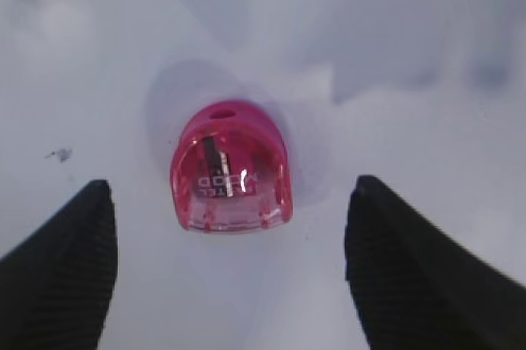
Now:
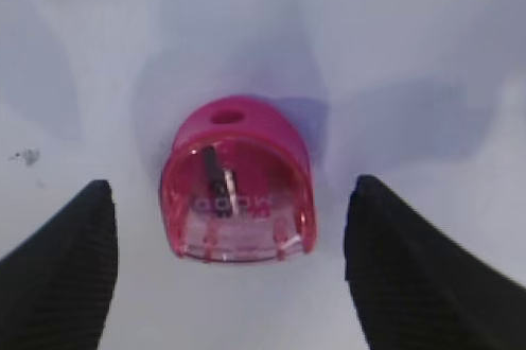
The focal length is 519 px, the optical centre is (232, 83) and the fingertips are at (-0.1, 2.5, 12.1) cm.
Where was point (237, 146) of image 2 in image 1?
[230, 136]
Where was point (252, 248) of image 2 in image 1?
[242, 221]
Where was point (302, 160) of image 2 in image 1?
[280, 147]
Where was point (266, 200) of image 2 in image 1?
[253, 177]
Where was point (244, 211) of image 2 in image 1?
[236, 187]
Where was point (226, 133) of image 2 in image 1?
[222, 126]
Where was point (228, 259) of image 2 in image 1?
[223, 229]
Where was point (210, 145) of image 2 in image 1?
[210, 135]
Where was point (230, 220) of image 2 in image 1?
[225, 198]
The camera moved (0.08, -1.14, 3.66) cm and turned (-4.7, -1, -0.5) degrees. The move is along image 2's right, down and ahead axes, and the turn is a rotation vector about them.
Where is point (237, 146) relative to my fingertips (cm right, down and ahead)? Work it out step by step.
In image 1: (230, 136)
Lens distortion: small
Without the rotation = (230, 136) rotated by (4.7, 1, 0.5) degrees = (239, 93)
Parallax in y = 93 - 146 = -53 px
Pixels from centre = 93 - 83 = 10 px
Depth = (focal length * move down - pixels from centre * move ahead) / parallax = (519 * (-1.14) - 10 * 3.66) / (-53) = (-591.66 - 36.6) / (-53) = -628.26 / (-53) = 11.9 cm
Right of the camera = (x - centre x) * depth / focal length = (237 - 232) * 11.9 / 519 = 0.1 cm
Down from the camera = (y - centre y) * depth / focal length = (146 - 83) * 11.9 / 519 = 1.4 cm
From the fingertips = (right, down, depth) - fingertips = (0.1, 1.4, 11.9) - (-0.1, 2.5, 12.1) = (0.2, -1.1, -0.2) cm
If I closed now, would that point be between the fingertips? maybe
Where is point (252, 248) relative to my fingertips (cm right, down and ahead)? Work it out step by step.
In image 1: (242, 221)
Lens distortion: small
Without the rotation = (242, 221) rotated by (4.7, 1, 0.5) degrees = (250, 176)
Parallax in y = 176 - 248 = -72 px
Pixels from centre = 176 - 83 = 93 px
Depth = (focal length * move down - pixels from centre * move ahead) / parallax = (519 * (-1.14) - 93 * 3.66) / (-72) = (-591.66 - 340.38) / (-72) = -932.04 / (-72) = 12.9 cm
Right of the camera = (x - centre x) * depth / focal length = (252 - 232) * 12.9 / 519 = 0.5 cm
Down from the camera = (y - centre y) * depth / focal length = (248 - 83) * 12.9 / 519 = 4.1 cm
From the fingertips = (right, down, depth) - fingertips = (0.5, 4.1, 12.9) - (-0.1, 2.5, 12.1) = (0.6, 1.6, 0.8) cm
If I closed now, would that point be between the fingertips? maybe
